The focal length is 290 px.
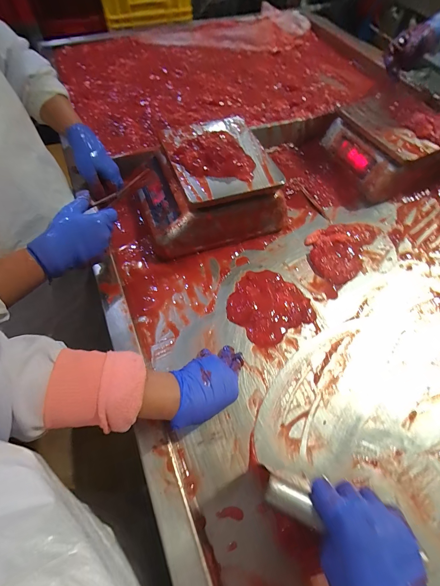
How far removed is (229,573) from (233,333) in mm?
304

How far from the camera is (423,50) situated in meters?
0.71

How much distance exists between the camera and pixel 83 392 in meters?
0.28

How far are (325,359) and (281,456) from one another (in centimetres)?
16.8

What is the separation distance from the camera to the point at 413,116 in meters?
0.62

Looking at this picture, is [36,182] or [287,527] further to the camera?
[36,182]

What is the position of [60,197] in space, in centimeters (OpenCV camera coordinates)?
(-27.0, -16.2, 48.5)

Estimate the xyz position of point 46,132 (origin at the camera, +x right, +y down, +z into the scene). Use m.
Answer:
(-0.355, -0.330, 0.586)

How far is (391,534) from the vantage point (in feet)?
0.81

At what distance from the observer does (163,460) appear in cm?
36.2

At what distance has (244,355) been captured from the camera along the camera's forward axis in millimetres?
473

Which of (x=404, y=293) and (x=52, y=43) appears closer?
(x=404, y=293)

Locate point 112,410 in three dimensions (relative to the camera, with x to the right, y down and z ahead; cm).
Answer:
(-10.9, 11.9, 29.0)

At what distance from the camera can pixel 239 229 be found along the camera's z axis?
0.56 m

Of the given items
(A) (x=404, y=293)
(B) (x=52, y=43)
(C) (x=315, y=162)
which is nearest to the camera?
(A) (x=404, y=293)

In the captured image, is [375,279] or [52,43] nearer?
[375,279]

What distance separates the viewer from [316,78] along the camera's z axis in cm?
93.2

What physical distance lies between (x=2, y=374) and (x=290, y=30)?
1277mm

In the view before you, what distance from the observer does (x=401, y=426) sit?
1.408ft

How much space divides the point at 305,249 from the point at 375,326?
0.651 ft

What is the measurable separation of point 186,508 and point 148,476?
58mm

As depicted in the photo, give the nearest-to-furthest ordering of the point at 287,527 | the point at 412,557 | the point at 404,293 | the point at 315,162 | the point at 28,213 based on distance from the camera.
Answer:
the point at 412,557 → the point at 287,527 → the point at 28,213 → the point at 404,293 → the point at 315,162

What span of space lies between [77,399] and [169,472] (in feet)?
0.53
